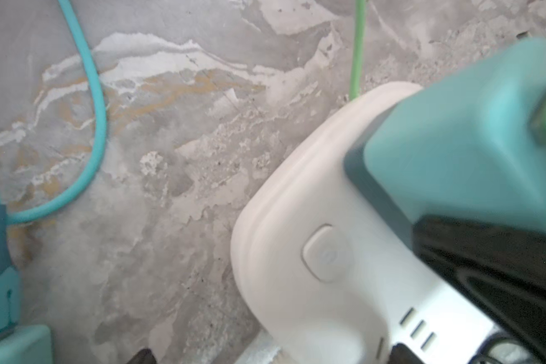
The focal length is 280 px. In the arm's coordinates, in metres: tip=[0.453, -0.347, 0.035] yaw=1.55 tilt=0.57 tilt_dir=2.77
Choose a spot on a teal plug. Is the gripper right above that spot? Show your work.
Teal plug: pixel (464, 152)
Spot straight below the gripper: (256, 334)
Gap right in the picture ~ 0.025 m
Gap up in the picture ~ 0.056 m
Picture right, in the arm's axes = (cos(yaw), sin(yaw)) = (cos(1.55), sin(1.55)) = (0.021, 1.000)
Picture up, in the arm's axes = (-sin(yaw), cos(yaw)) = (-1.000, 0.021)
Move = gap right * picture right + gap up * picture up = 0.025 * (0.021, 1.000) + 0.056 * (-1.000, 0.021) = (-0.055, 0.026) m
Goal = tip + move = (0.453, -0.347) + (-0.055, 0.026) = (0.398, -0.321) m
Length of the move = sqrt((-0.055)**2 + 0.026**2) = 0.061 m
Lined up (within 0.02 m)? 0.061 >= 0.02, so no
